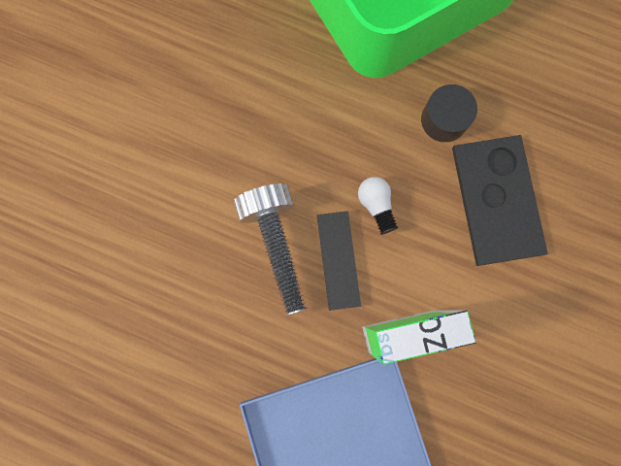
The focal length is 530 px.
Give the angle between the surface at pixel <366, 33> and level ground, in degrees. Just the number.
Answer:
89
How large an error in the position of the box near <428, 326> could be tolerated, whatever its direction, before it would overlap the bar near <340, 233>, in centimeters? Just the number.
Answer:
1.7
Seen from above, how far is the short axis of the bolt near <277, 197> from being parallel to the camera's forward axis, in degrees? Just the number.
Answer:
73
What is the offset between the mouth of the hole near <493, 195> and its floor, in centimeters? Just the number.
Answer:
0.4
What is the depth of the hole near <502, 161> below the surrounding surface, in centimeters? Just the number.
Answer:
0.7
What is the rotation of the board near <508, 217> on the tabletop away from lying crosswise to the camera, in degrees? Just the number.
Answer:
81
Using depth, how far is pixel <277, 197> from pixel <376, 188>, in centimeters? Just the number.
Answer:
8.4
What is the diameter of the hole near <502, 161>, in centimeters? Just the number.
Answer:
2.6
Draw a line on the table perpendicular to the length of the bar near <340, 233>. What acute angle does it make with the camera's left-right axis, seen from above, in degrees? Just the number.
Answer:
3
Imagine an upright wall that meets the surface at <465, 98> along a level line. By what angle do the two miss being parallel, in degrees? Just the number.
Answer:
90
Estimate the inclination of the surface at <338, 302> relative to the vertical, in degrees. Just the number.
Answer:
90
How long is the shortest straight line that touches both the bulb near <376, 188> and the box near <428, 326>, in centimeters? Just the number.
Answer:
7.2
